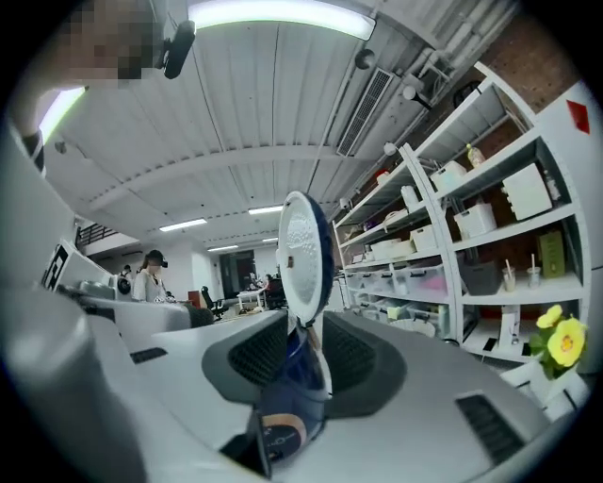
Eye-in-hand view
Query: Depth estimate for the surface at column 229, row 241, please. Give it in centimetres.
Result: roughly 498.6 centimetres
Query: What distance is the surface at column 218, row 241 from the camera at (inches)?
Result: roughly 193.7 inches
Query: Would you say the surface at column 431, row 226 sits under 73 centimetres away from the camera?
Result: nope
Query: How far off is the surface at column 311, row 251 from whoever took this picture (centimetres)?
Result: roughly 25.1 centimetres
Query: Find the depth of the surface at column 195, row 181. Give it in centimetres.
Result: roughly 200.9 centimetres
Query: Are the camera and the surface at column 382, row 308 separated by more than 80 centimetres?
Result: yep
